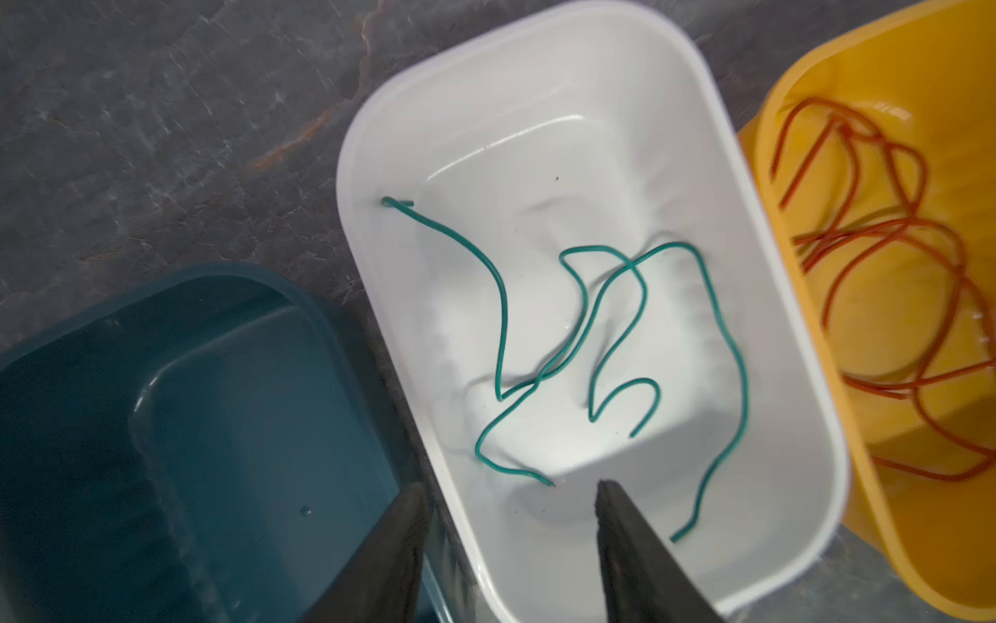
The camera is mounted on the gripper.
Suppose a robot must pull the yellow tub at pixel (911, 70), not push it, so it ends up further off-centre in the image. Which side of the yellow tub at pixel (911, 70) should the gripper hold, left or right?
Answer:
right
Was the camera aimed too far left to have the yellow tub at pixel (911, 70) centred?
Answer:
yes
